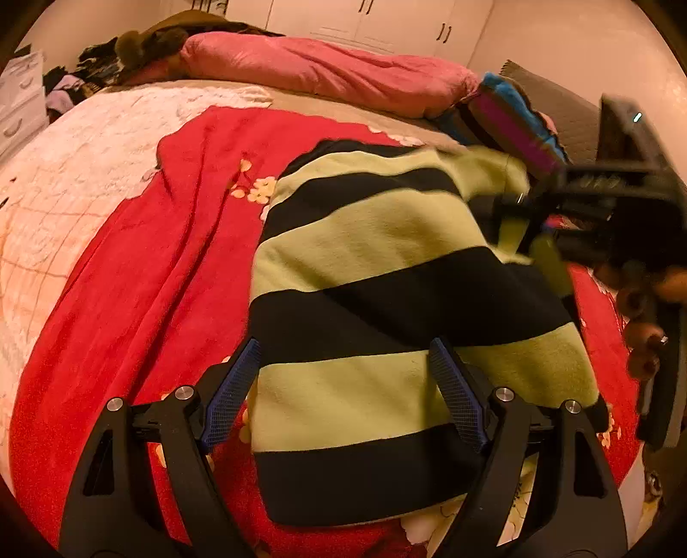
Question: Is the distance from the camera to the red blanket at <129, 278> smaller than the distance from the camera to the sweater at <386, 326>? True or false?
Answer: False.

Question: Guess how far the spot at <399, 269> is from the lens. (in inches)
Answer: 4.6 in.

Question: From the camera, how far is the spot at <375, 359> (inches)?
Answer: 4.3 in.

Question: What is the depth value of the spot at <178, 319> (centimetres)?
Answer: 14.2 cm.

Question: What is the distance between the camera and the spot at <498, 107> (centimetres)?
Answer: 52.1 cm.

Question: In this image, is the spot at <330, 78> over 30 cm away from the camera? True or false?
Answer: True.

